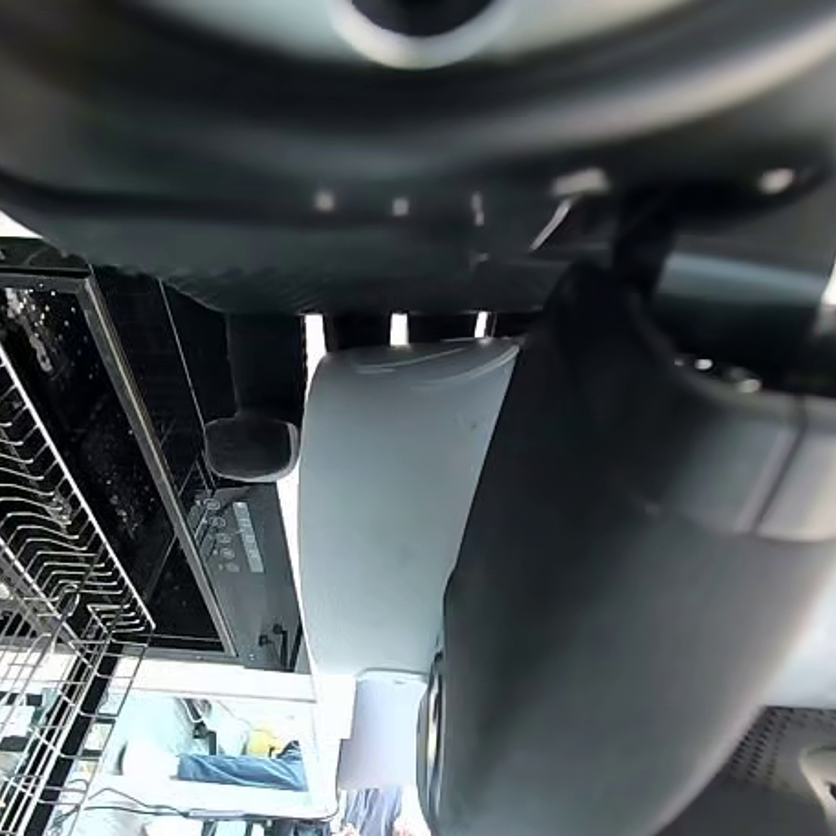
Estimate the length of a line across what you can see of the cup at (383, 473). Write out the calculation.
Real size: about 6.2 cm
Edges: (327, 673), (420, 343)
Size in the image = sqrt((420 - 327)^2 + (673 - 343)^2) = 343 px
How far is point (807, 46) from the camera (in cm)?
3.9
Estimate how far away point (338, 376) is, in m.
0.10
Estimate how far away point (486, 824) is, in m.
0.08
